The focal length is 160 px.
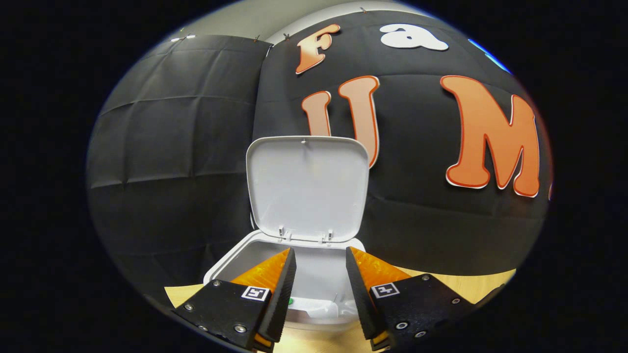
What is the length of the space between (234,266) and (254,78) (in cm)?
94.5

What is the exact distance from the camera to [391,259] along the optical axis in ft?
1.37

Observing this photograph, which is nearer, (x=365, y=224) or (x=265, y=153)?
(x=265, y=153)

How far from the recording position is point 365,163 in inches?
8.89

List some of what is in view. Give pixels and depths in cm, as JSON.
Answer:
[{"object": "garbage bin", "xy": [321, 274], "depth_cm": 28.1}]

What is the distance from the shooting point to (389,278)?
7.9cm

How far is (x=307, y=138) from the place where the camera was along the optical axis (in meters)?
0.22

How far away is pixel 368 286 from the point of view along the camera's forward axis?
0.07 metres

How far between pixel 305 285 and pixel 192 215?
676 mm

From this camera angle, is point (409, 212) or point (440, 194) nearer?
point (440, 194)

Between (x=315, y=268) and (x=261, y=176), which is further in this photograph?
(x=315, y=268)

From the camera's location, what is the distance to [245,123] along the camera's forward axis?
0.68 metres

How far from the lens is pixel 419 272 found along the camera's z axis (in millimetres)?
343

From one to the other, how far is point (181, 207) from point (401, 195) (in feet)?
3.00

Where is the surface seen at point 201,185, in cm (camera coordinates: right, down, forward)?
(-53.4, 2.3, 61.3)

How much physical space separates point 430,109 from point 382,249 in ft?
1.59

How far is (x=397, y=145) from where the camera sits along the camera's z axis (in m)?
0.34

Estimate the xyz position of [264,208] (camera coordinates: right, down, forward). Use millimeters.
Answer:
(-86, 54, 264)
